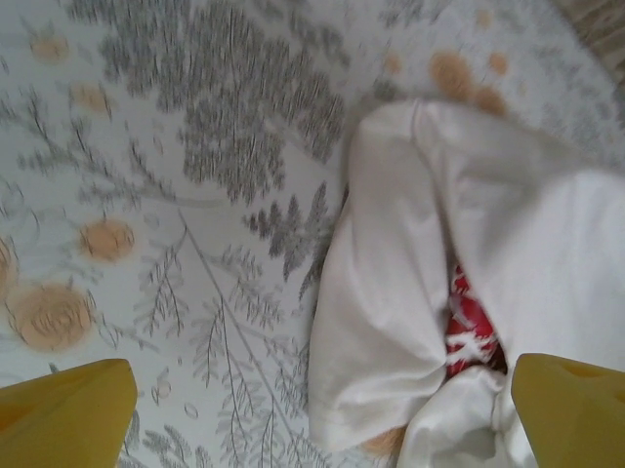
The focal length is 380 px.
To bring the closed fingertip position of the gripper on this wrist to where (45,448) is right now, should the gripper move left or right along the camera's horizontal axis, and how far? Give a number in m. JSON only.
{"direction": "left", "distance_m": 0.049}

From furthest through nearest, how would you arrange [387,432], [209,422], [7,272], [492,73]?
[492,73]
[387,432]
[209,422]
[7,272]

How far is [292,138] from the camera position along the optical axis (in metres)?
0.22

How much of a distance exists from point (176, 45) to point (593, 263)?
251mm

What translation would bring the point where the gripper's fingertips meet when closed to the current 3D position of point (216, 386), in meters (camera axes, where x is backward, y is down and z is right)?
(-0.090, 0.040, -0.050)

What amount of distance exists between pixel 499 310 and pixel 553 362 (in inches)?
5.25

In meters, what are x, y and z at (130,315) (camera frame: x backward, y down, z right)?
(-0.173, 0.037, -0.085)

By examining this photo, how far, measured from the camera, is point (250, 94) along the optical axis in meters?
0.21

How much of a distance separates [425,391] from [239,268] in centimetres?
13.0

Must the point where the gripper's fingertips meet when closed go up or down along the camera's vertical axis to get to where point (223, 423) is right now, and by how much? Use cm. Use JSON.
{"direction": "down", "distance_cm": 5.7}

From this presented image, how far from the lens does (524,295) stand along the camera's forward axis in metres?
0.20

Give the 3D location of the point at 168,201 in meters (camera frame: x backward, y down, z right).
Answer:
(-0.186, -0.016, -0.072)

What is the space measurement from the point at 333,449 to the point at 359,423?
0.77 inches

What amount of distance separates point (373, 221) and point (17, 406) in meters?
0.18

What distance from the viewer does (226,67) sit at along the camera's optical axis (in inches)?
8.17

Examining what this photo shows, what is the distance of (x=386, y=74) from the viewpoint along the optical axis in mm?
253

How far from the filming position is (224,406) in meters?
0.18

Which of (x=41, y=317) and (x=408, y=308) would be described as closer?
(x=41, y=317)

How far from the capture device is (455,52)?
0.28 m

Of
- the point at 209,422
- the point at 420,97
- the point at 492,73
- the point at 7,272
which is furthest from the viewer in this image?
the point at 492,73

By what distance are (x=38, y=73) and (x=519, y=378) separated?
0.22m

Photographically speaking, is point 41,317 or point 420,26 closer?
point 41,317

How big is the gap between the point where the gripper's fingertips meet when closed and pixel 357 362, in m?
0.11

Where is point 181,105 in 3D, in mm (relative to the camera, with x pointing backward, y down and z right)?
(-195, -67, -69)

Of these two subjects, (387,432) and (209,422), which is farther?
(387,432)

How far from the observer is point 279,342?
7.85 inches

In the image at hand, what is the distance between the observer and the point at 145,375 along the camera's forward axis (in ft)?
0.56
